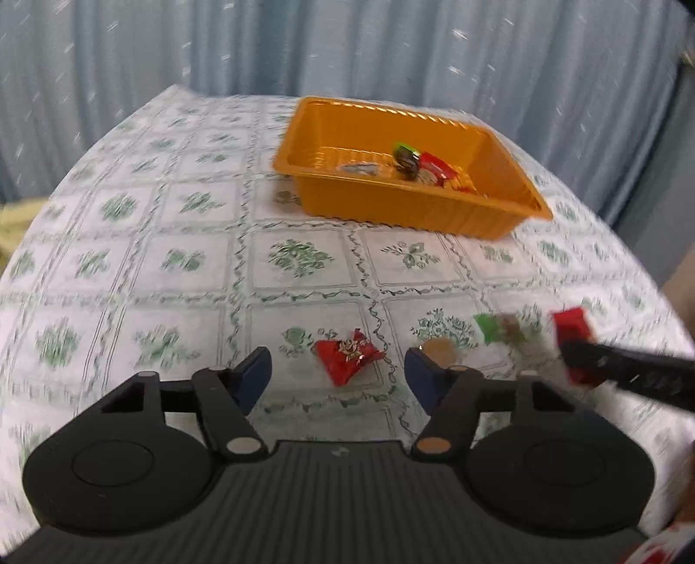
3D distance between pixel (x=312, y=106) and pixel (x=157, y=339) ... 33.4 centimetres
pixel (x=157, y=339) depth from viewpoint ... 19.7 centimetres
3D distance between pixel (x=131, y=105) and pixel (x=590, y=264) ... 96.1 centimetres
